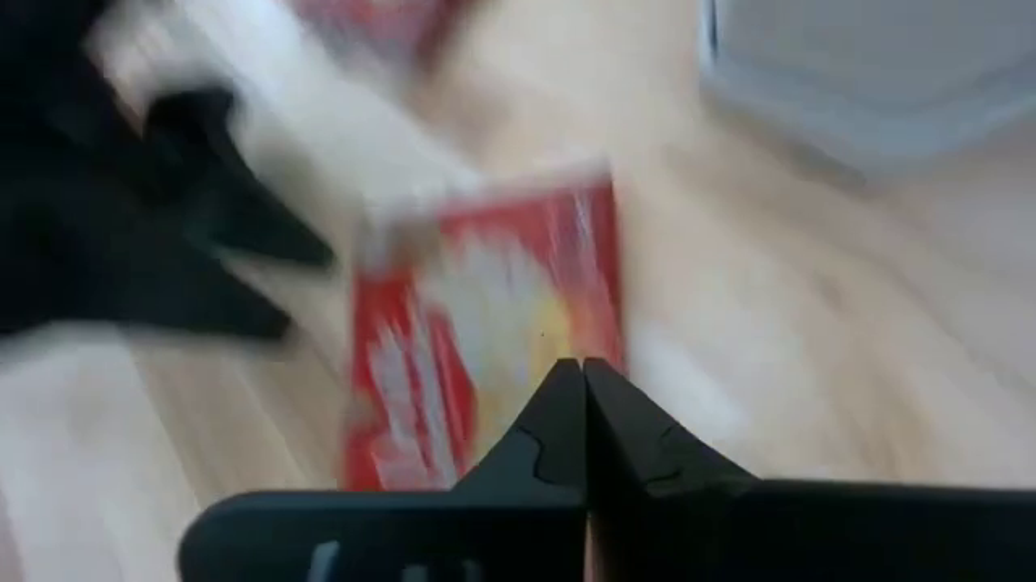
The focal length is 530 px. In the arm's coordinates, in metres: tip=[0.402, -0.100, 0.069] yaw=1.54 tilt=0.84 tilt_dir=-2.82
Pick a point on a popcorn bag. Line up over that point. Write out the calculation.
Popcorn bag: at (488, 293)
Going straight down, the gripper lands at: (636, 436)
Gap right in the image ≈ -0.042 m
Gap up in the image ≈ 0.047 m
Image right, in the arm's axes = (cos(yaw), sin(yaw)) = (cos(1.54), sin(1.54)) = (0.031, 1.000)
Image up, in the arm's axes = (-sin(yaw), cos(yaw)) = (-1.000, 0.031)
Move = gap right * image right + gap up * image up = -0.042 * (0.031, 1.000) + 0.047 * (-1.000, 0.031) = (-0.048, -0.041) m
New position = tip + move = (0.402, -0.100) + (-0.048, -0.041) = (0.354, -0.141) m
Distance to move = sqrt((-0.048)^2 + (-0.041)^2) = 0.063 m
Lined up before moving (within 0.02 m)? 0.063 >= 0.02, so no
